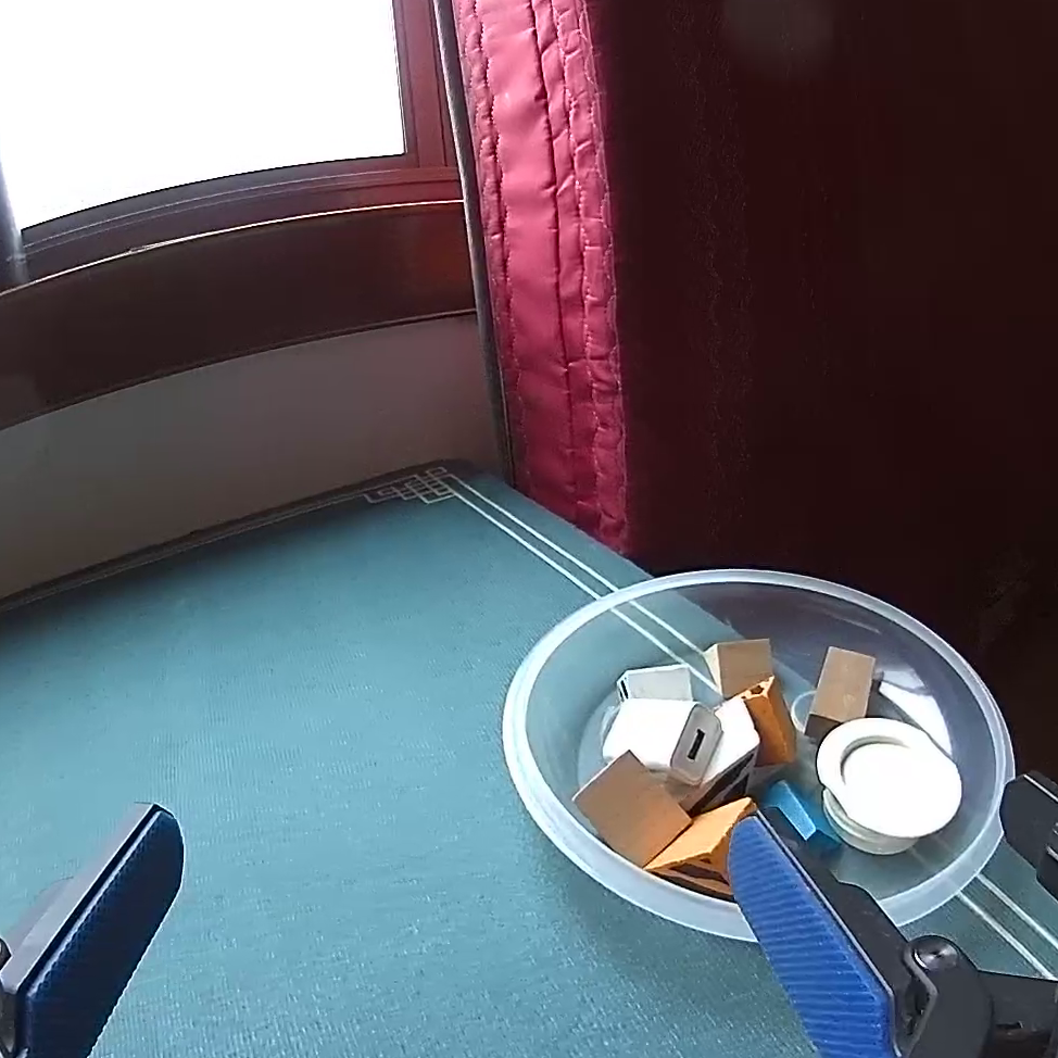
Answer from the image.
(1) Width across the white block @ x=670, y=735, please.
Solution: 2.8 centimeters
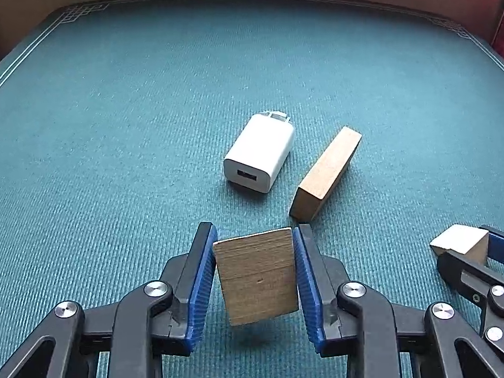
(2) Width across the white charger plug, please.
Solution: 3.0 centimeters
